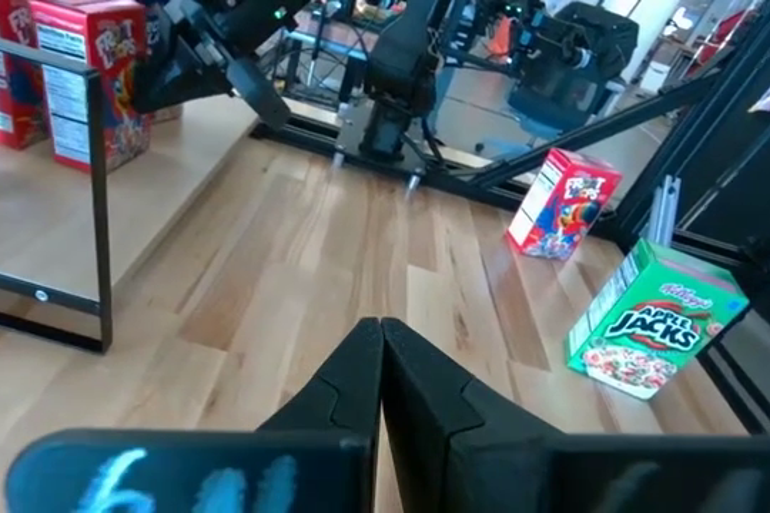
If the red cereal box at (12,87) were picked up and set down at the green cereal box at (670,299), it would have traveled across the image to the right.
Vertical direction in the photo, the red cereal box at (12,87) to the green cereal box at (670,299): down.
